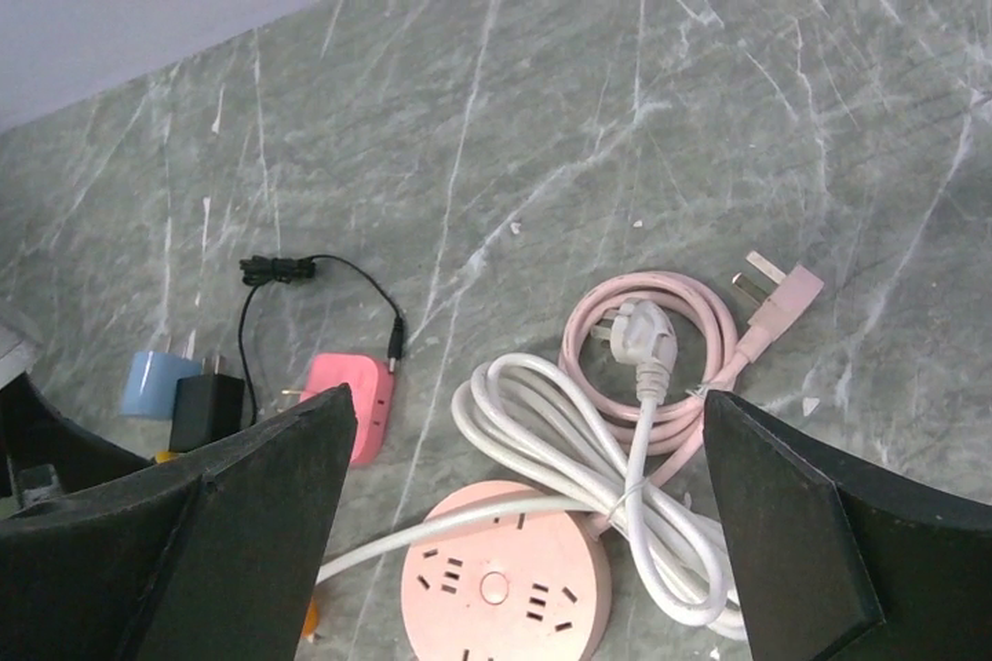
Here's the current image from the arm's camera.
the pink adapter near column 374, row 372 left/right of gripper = left
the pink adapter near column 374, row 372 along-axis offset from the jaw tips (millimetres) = 126
